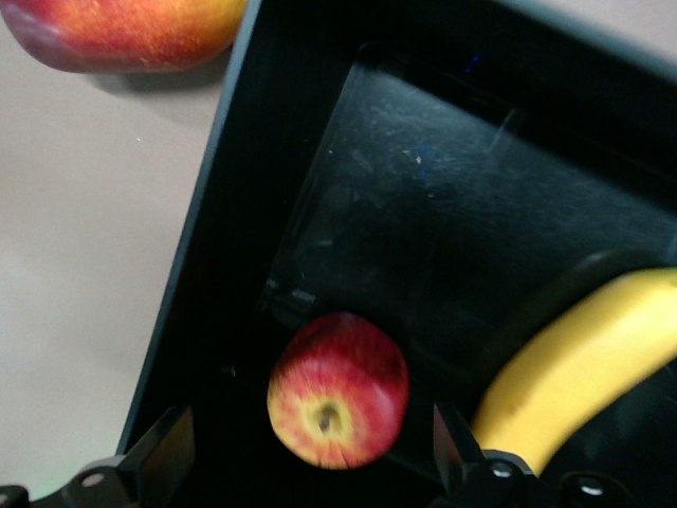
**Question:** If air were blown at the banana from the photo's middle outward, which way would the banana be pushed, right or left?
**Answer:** right

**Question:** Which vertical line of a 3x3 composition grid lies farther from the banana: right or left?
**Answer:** left

